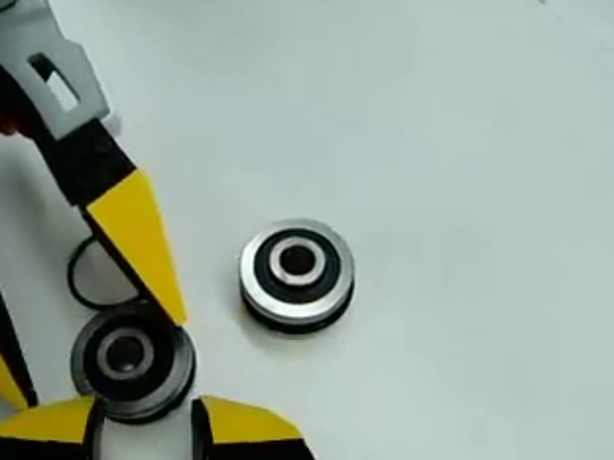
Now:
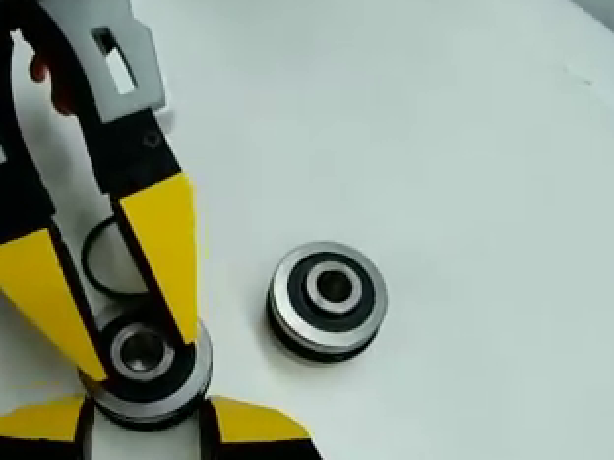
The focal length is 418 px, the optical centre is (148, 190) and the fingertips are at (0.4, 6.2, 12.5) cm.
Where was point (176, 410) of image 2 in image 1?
[164, 401]
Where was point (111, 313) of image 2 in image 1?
[96, 323]
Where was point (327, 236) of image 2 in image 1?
[287, 215]
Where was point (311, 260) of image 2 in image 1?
[274, 239]
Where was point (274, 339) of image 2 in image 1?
[249, 318]
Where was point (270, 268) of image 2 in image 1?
[237, 251]
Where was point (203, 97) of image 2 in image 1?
[152, 100]
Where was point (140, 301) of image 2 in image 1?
[121, 308]
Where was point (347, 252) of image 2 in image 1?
[307, 225]
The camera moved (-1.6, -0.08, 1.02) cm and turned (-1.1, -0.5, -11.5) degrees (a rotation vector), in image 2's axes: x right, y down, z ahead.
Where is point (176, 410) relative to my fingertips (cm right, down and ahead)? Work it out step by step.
Match in image 1: (164, 401)
Lens distortion: too large to triangulate
Estimated depth: about 11.0 cm
Right of the camera: about 0.8 cm
Down from the camera: about 6.4 cm
From the fingertips = (right, down, depth) - fingertips = (0.8, 6.4, 11.0) - (0.4, 6.2, 12.5) = (0.4, 0.2, -1.5) cm
Is that point where the fingertips would close? yes
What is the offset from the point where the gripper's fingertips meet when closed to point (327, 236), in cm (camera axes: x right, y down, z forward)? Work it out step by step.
Match in image 1: (287, 215)
Lens distortion: too large to triangulate
Estimated depth: about 16.2 cm
Right of the camera: about 7.5 cm
Down from the camera: about 1.9 cm
From the fingertips = (right, down, depth) - fingertips = (7.5, 1.9, 16.2) - (0.4, 6.2, 12.5) = (7.1, -4.3, 3.7) cm
Is that point where the fingertips would close? no
